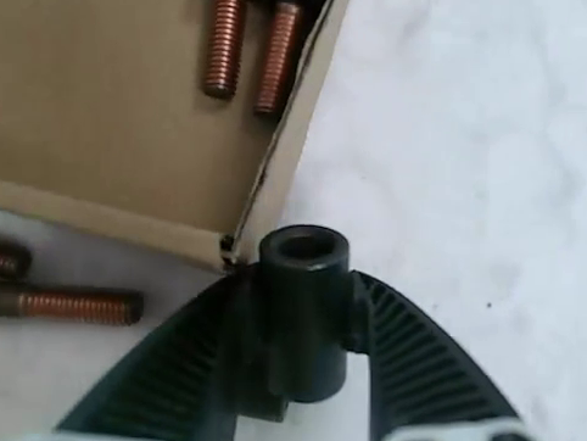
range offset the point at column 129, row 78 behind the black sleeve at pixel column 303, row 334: 69 mm
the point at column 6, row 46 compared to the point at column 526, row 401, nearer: The point at column 526, row 401
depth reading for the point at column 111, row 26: 192 mm
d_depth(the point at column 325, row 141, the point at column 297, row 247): 53 mm
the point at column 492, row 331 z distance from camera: 165 mm
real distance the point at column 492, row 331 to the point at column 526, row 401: 21 mm
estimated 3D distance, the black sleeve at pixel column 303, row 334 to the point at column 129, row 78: 116 mm
